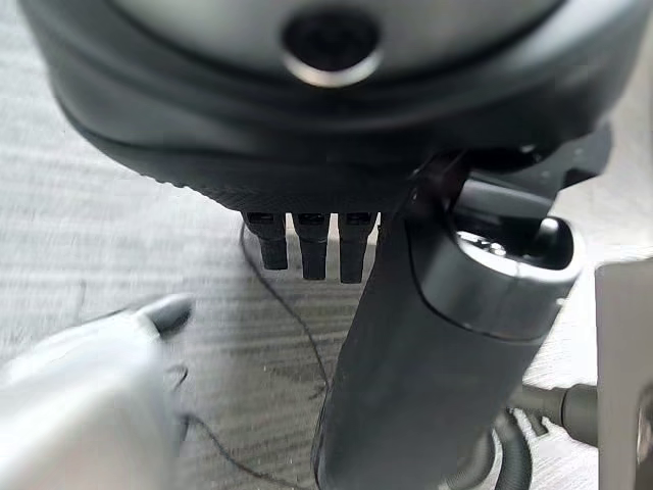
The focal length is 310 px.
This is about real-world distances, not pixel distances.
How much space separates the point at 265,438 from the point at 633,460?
0.632m

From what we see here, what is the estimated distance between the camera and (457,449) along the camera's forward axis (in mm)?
76

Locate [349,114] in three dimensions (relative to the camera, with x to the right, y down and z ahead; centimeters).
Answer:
(0.1, -2.2, 4.8)

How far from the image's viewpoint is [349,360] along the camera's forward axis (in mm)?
84

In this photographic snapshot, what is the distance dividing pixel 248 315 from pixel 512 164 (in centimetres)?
65.8

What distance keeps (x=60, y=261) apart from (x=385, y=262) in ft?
2.158

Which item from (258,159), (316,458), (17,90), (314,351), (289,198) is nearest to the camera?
(258,159)

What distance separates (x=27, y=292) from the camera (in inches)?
19.51

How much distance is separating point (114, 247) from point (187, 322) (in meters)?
0.184

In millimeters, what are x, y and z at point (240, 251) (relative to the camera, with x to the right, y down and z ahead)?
(-215, -11, 657)

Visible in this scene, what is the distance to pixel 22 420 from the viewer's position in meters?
0.187

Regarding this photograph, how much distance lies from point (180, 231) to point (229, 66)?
0.636 m

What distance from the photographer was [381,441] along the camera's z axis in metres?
0.081

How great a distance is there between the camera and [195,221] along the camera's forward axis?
2.030 ft

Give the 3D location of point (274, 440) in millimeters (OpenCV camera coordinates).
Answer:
(-144, 397, 672)

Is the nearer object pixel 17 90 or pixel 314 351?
pixel 17 90

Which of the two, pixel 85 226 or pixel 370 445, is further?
pixel 85 226

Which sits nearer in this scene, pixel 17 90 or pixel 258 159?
pixel 258 159

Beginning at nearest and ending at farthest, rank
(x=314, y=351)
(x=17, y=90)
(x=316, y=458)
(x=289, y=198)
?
(x=289, y=198) → (x=316, y=458) → (x=17, y=90) → (x=314, y=351)

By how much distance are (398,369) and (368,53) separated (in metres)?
0.060

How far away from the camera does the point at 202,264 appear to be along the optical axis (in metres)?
0.619

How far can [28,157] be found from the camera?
0.502m

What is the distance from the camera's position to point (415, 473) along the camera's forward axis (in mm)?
84
